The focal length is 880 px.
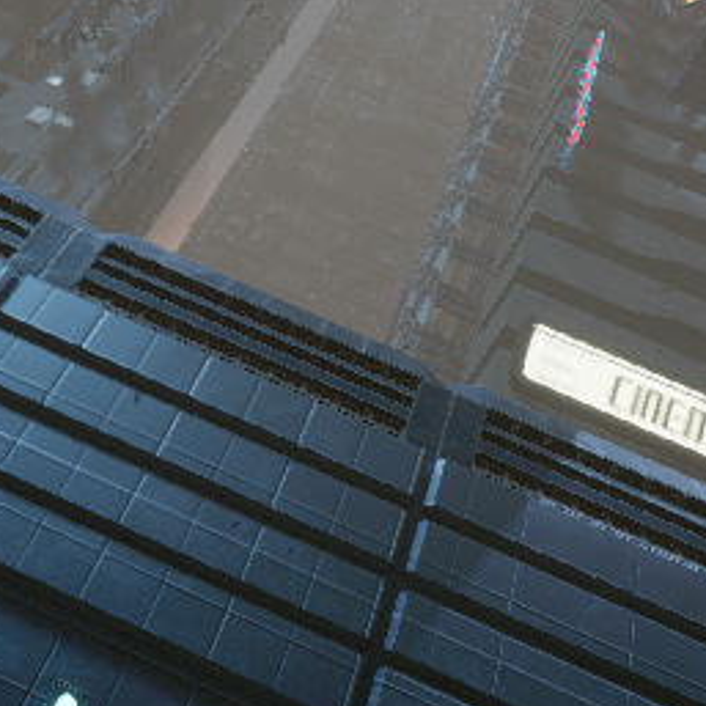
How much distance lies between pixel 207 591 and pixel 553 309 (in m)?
22.7

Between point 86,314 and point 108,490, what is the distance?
2.51 meters

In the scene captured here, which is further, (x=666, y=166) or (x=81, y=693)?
(x=666, y=166)

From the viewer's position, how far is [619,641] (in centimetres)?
1089

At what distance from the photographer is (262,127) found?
77371 mm

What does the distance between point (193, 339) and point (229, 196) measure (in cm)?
5661

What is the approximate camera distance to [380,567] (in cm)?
1062

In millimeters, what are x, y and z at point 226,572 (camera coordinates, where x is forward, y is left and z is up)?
(9959, 1443, -2411)

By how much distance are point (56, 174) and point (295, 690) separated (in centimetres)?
2604

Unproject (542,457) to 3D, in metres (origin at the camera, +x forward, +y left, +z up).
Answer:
(12.71, -2.60, -1.41)

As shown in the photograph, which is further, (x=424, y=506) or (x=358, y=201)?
(x=358, y=201)

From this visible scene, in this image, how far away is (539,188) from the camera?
111 ft

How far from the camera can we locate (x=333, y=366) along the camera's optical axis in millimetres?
12611

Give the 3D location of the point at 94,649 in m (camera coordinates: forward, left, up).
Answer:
(9.32, 2.73, -3.07)

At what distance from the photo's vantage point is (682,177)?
37.7 metres

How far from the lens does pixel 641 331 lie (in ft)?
106

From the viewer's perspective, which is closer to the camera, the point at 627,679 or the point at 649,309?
the point at 627,679

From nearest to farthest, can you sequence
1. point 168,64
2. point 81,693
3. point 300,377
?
point 81,693, point 300,377, point 168,64

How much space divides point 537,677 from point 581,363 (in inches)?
751

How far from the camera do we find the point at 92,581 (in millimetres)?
9476

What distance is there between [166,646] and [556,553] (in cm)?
489

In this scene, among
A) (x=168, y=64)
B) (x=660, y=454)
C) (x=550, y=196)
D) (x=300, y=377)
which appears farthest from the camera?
(x=168, y=64)

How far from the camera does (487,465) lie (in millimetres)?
12674
